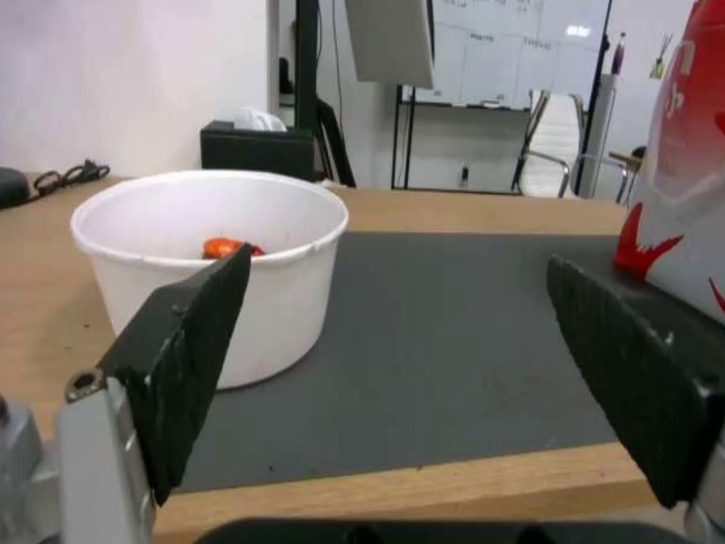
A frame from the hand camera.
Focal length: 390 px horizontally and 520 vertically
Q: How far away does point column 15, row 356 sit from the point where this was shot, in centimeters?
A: 32.7 cm
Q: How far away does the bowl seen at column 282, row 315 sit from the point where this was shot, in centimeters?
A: 30.2 cm
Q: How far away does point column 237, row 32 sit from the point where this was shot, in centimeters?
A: 74.7 cm
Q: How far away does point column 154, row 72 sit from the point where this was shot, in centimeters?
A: 74.1 cm
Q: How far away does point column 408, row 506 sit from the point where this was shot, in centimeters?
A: 25.0 cm
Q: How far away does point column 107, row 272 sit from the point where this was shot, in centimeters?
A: 27.0 cm
